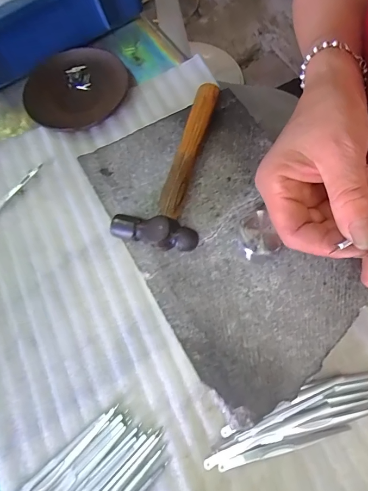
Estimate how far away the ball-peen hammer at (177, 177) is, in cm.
27.9
